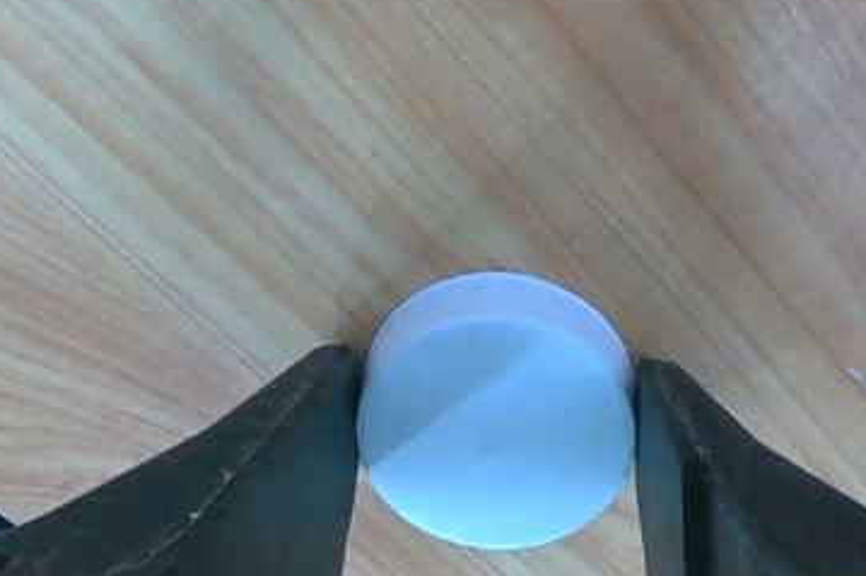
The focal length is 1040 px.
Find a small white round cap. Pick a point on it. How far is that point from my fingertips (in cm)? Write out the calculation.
Where the fingertips would meet: at (493, 372), depth ≈ 14.9 cm
Small white round cap: at (498, 425), depth ≈ 13.7 cm
Forward = object depth − fingertip depth = 13.7 − 14.9 = -1.2 cm
Right of the fingertips ≈ 0.1 cm
Down from the fingertips ≈ 0.6 cm
Total distance = √(forward² + right² + down²) = √((-1.2)² + 0.1² + 0.6²) = 1.3 cm
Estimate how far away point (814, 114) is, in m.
0.133
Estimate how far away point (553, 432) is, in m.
0.137
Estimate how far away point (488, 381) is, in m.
0.135
